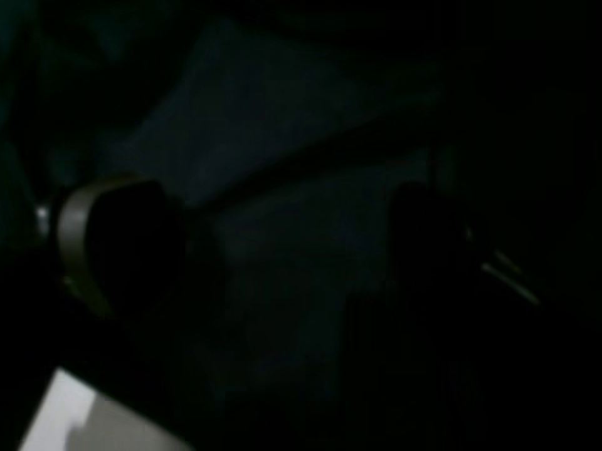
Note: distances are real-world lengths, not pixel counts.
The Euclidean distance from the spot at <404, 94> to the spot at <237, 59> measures 5.9 cm.
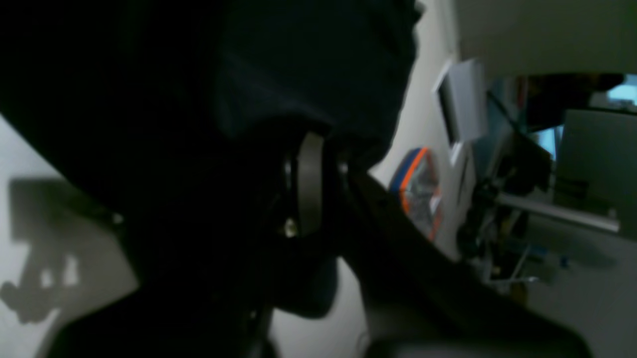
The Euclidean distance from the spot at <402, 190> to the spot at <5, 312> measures 40.8 cm.
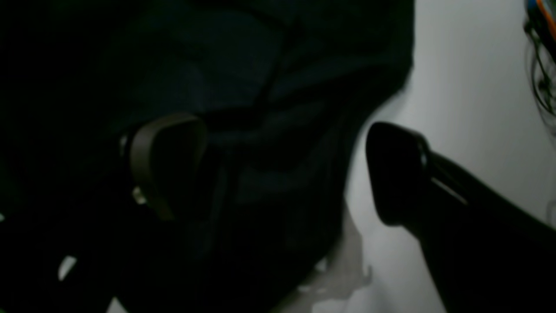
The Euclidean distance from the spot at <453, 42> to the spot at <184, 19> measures 27.2 cm.
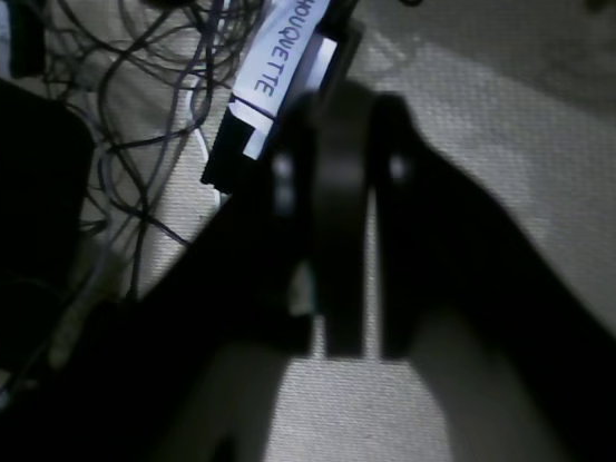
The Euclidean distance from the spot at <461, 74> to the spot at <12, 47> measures 54.4 cm.
